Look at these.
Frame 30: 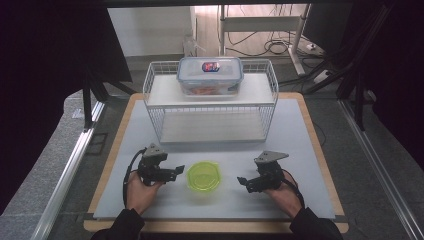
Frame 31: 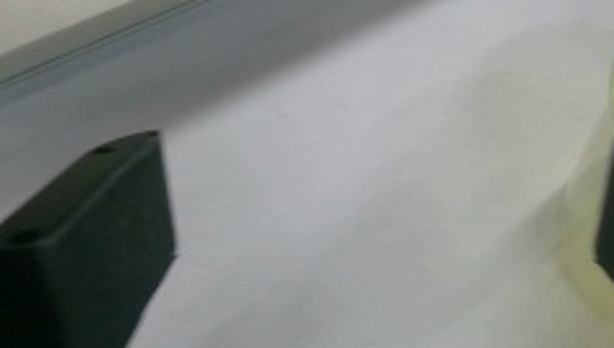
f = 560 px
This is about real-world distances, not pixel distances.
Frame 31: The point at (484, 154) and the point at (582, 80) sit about 0.057 m from each other.
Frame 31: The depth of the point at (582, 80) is 0.201 m.
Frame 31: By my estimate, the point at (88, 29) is 0.177 m from the camera.
